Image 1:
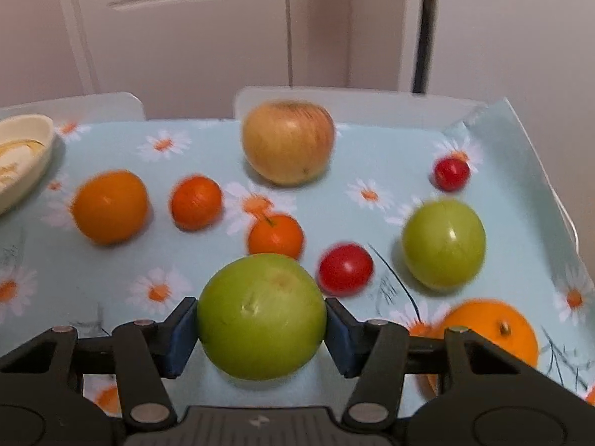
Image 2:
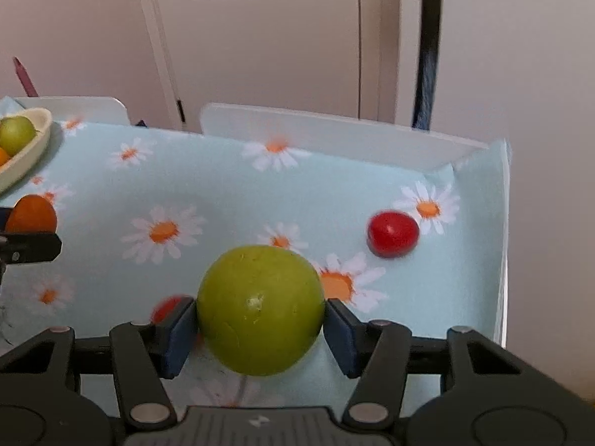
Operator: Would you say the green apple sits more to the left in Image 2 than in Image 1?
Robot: yes
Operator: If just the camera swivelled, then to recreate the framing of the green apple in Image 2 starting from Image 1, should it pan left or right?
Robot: right
